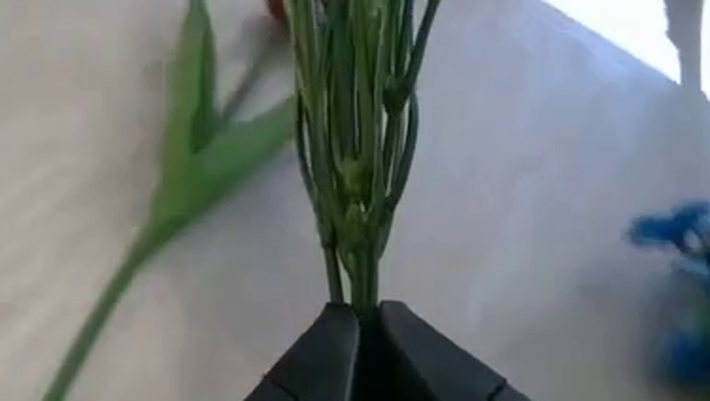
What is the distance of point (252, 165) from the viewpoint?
0.216 m

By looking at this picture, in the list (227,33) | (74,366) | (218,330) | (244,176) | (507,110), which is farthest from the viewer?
(507,110)

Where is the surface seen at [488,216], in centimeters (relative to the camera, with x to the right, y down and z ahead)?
(5.4, 0.7, 26.0)

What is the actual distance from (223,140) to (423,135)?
95mm

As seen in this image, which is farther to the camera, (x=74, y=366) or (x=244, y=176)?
(x=244, y=176)

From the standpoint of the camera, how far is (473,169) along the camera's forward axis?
0.270m

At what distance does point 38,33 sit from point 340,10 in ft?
0.496

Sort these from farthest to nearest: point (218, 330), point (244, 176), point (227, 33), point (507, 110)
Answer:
point (507, 110) > point (227, 33) > point (244, 176) > point (218, 330)

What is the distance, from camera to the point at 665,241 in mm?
257

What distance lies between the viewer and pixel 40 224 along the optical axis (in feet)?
0.582

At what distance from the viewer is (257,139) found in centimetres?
21.2

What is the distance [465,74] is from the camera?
0.301m

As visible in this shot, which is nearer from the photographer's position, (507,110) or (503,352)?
(503,352)

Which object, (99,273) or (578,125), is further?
(578,125)

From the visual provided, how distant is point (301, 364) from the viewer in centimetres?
7.9

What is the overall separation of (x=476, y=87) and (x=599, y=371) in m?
0.137

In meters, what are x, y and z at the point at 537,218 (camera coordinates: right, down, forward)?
(0.077, 0.008, 0.272)

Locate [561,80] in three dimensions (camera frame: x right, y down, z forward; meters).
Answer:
(0.106, -0.062, 0.332)

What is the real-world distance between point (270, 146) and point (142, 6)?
0.085 m

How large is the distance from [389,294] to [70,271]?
10.8 centimetres

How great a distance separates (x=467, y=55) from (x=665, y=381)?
0.168 m

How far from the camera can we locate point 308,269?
0.211 m

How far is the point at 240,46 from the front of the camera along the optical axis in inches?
9.85
